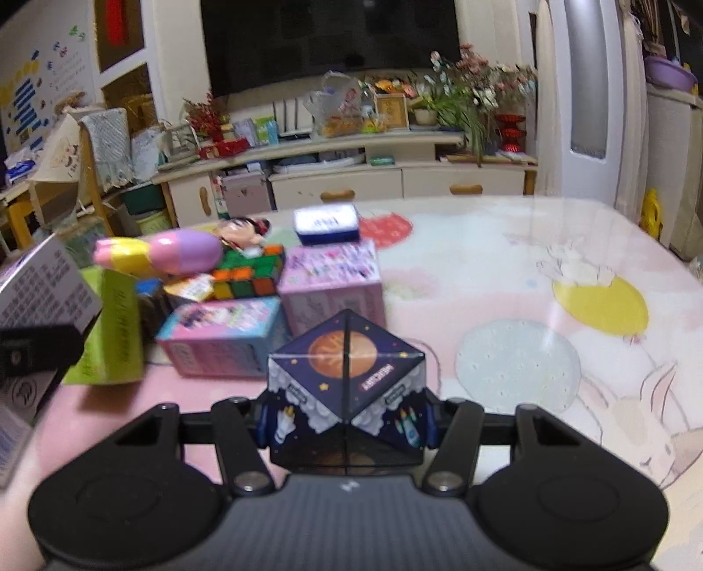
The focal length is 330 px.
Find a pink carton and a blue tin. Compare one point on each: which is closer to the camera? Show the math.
Pink carton: pixel (329, 281), depth ≈ 19.4 cm
Blue tin: pixel (327, 221), depth ≈ 23.6 cm
Depths: 19.4 < 23.6
Answer: pink carton
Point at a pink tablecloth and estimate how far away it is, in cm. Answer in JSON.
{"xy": [504, 286], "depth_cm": 24.6}
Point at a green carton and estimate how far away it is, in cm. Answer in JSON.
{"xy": [114, 325], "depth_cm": 17.9}
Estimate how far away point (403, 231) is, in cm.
35.0
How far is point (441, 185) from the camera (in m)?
1.164
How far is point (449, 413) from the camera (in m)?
0.097
